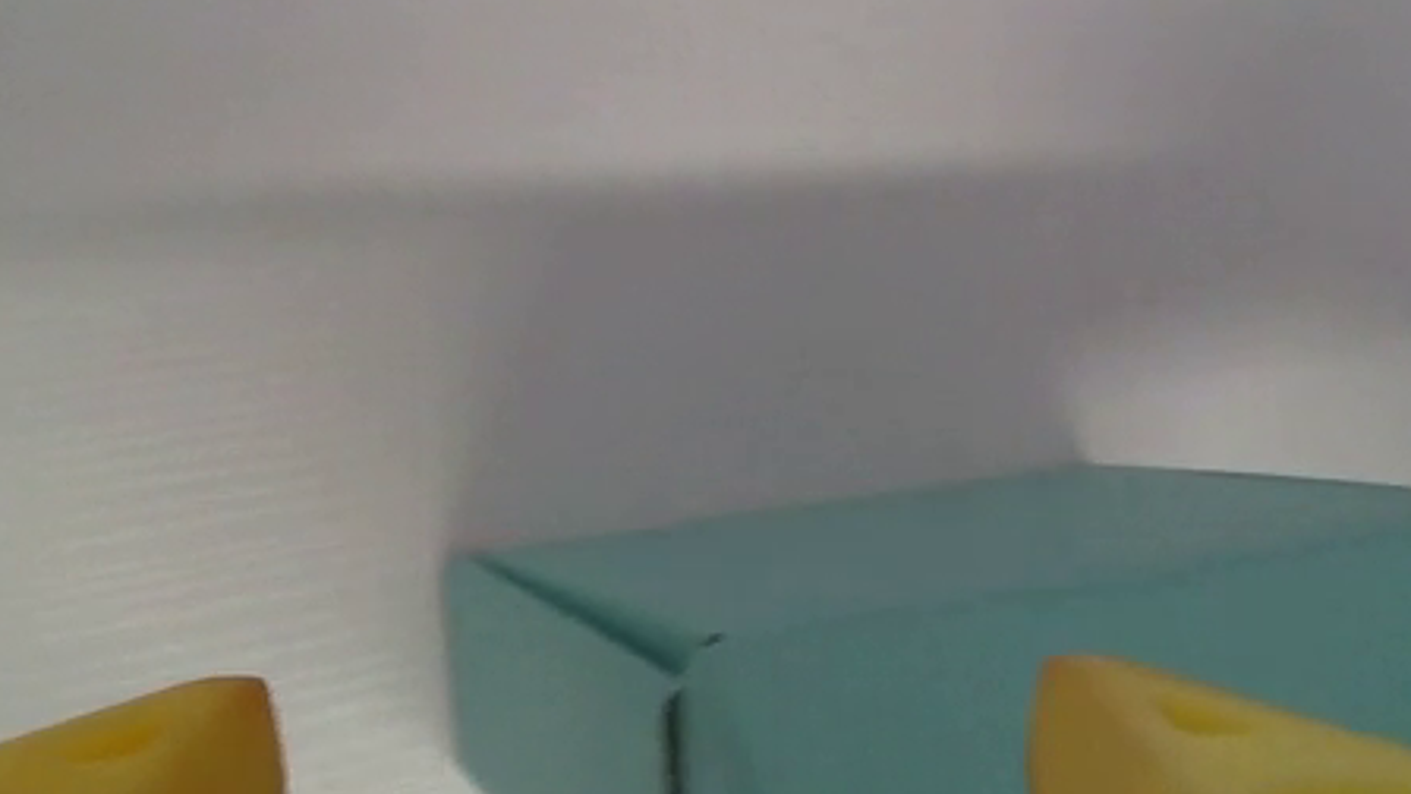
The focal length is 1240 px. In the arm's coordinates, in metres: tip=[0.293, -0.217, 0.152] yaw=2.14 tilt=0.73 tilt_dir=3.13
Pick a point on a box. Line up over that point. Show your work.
Box: pixel (751, 726)
Going straight down, the gripper lands at: (294, 567)
Gap right in the image: about 0.025 m
Gap up in the image: about -0.007 m
Image right, in the arm's axes = (cos(yaw), sin(yaw)) = (cos(2.14), sin(2.14)) = (-0.539, 0.842)
Image up, in the arm's axes = (-sin(yaw), cos(yaw)) = (-0.842, -0.539)
Move = gap right * image right + gap up * image up = 0.025 * (-0.539, 0.842) + (-0.007) * (-0.842, -0.539) = (-0.008, 0.025) m
New position = tip + move = (0.293, -0.217) + (-0.008, 0.025) = (0.285, -0.192) m
Length of the move = sqrt((-0.008)^2 + 0.025^2) = 0.026 m
Lined up already (within 0.02 m)? 0.026 >= 0.02, so no
